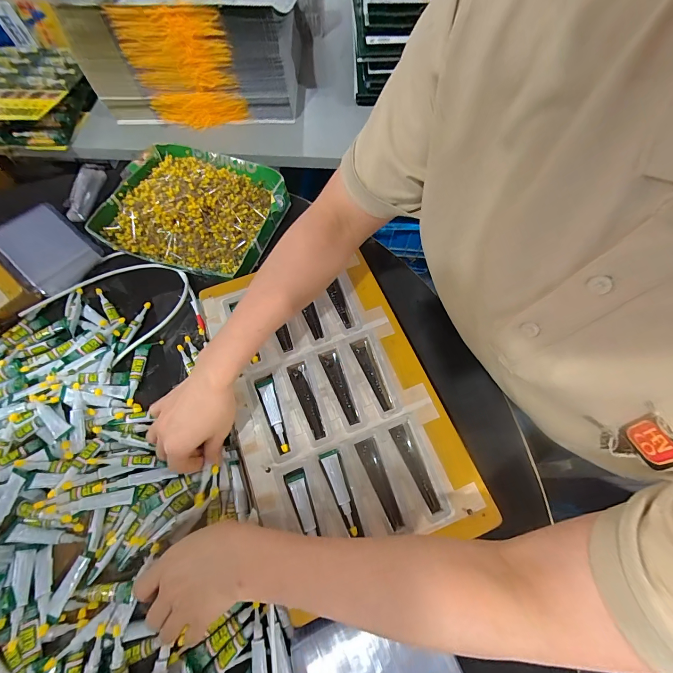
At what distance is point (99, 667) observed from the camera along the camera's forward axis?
30.8 cm

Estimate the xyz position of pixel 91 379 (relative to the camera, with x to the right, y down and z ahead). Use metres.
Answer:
(-0.308, 0.054, 0.416)

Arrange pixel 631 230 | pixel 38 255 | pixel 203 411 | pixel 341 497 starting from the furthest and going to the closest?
pixel 38 255 > pixel 341 497 > pixel 203 411 > pixel 631 230

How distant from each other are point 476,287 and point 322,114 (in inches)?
22.59

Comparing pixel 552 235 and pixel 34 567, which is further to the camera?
pixel 34 567

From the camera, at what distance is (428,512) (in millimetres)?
337

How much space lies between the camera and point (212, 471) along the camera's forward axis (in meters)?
0.36

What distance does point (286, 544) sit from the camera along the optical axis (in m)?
0.26

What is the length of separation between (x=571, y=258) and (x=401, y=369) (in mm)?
231

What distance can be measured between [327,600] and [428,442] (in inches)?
7.24

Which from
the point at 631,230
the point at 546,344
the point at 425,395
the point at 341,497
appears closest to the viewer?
the point at 631,230

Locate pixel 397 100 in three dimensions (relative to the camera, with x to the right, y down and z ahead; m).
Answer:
(0.044, -0.170, 0.239)

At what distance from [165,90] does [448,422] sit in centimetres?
72.2

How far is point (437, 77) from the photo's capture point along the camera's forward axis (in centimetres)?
20.2

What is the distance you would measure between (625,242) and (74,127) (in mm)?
882

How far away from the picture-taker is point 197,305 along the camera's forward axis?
18.24 inches

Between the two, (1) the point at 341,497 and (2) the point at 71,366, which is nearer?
(1) the point at 341,497

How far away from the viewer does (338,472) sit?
352 mm

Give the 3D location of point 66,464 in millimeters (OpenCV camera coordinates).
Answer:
(-301, 143, 369)

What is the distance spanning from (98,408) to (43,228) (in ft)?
1.02

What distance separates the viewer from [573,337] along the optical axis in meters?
0.20

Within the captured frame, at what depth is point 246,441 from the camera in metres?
0.37

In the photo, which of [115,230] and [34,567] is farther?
[115,230]
